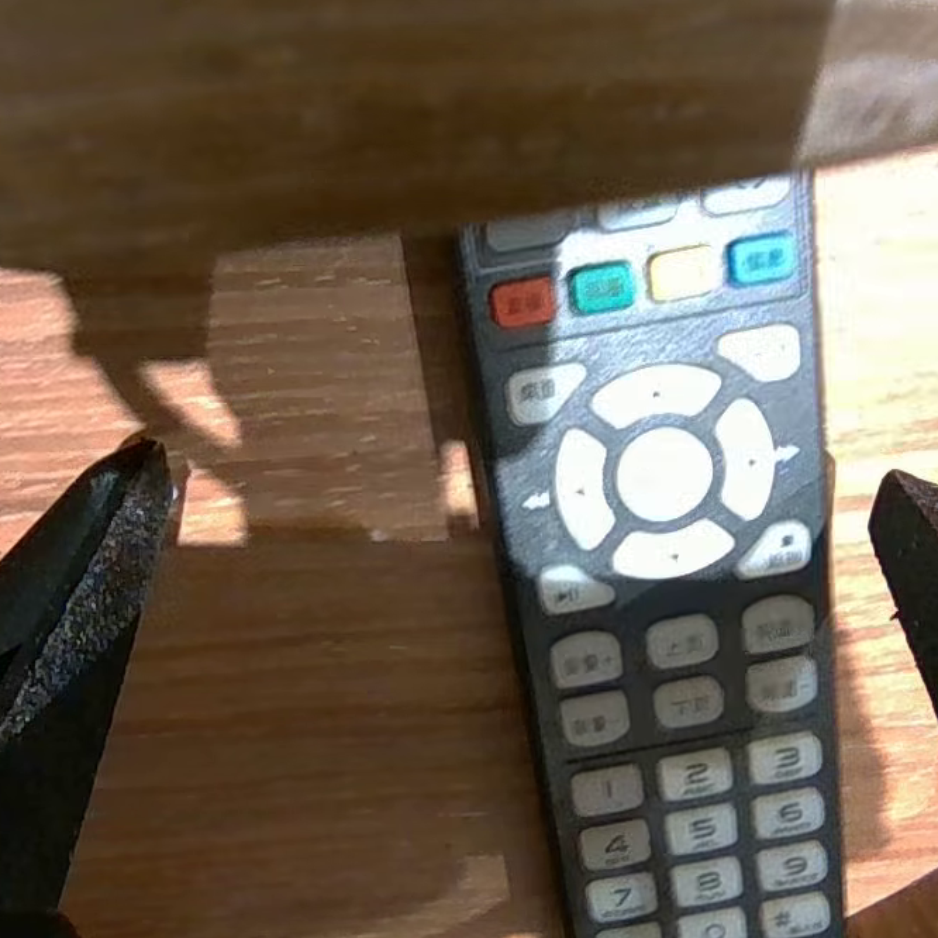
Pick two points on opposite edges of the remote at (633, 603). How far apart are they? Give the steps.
Actual size ≈ 4.7 cm
Endpoints: (511, 612), (828, 590)
Size in the image = √((828 − 511)² + (612 − 590)²) = 318 px
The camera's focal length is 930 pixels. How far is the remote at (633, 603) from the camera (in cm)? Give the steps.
Depth = focal length × actual size ÷ size in the image = 930 × 4.7 ÷ 318 = 13.7 cm
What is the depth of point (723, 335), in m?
0.12
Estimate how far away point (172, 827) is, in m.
0.17
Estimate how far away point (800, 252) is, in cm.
12.4
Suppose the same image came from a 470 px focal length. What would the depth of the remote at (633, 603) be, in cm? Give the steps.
Depth = focal length × actual size ÷ size in the image = 470 × 4.7 ÷ 318 = 6.9 cm
